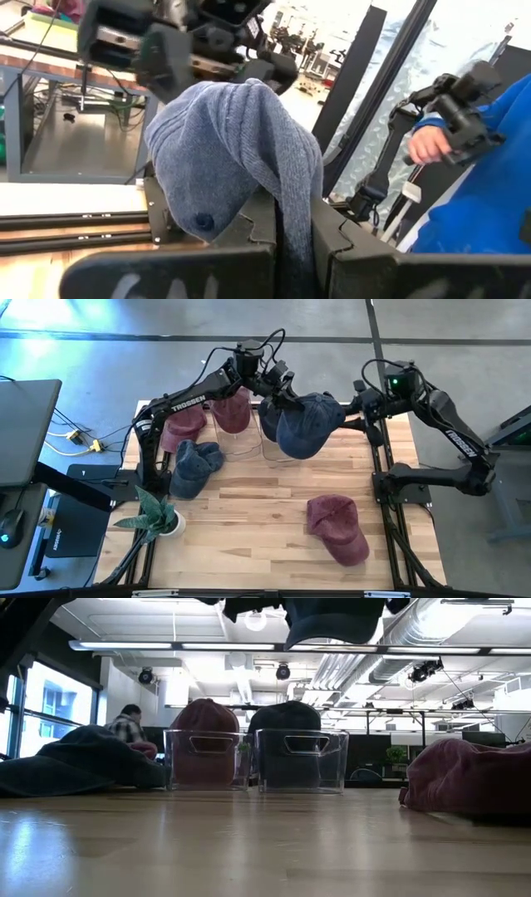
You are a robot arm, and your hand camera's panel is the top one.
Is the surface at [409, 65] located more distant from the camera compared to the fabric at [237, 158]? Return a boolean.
True

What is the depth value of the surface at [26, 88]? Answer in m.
1.30 m

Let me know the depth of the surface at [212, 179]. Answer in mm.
109 mm

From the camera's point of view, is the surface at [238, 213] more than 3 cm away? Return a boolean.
True

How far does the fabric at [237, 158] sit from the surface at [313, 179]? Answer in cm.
3 cm

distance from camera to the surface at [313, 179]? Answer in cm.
10 cm

